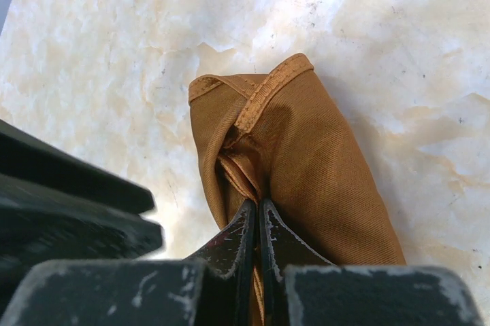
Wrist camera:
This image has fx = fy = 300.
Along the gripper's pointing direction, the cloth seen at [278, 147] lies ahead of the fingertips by 0.5 cm.
